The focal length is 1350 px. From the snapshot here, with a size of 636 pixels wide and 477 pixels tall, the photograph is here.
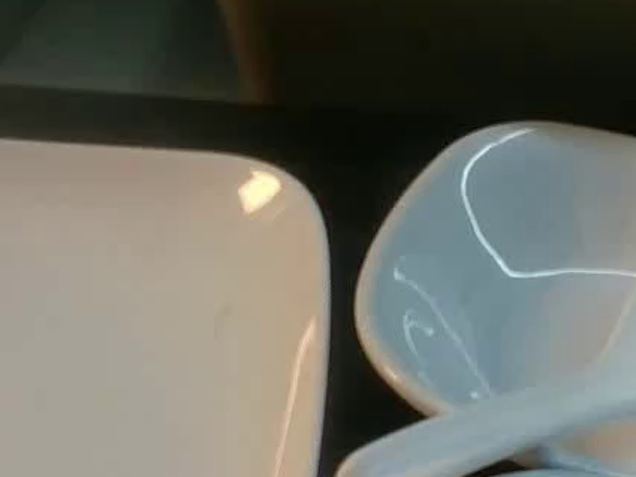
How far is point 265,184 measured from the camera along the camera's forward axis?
1.161 feet

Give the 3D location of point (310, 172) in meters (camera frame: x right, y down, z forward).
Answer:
(-0.002, -0.018, 0.381)

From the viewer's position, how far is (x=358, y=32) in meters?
0.379

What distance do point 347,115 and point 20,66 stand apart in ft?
0.358

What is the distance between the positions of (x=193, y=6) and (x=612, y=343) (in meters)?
0.217

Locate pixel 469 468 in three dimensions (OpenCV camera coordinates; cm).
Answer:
(2.9, 4.4, 25.7)

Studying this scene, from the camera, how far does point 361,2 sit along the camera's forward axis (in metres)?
0.370

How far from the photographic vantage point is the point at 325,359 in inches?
12.13

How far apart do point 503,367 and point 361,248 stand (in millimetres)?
54

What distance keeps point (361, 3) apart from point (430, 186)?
56 mm

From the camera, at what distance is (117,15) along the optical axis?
46.9cm

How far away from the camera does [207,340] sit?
32.3cm

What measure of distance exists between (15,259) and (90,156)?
0.125 ft

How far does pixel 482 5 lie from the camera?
0.367 metres

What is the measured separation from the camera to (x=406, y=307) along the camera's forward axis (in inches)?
12.67

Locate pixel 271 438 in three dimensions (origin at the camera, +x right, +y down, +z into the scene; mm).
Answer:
(-10, 44, 298)

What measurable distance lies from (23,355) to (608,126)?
18.7 cm

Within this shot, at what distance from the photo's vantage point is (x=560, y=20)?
37.1cm
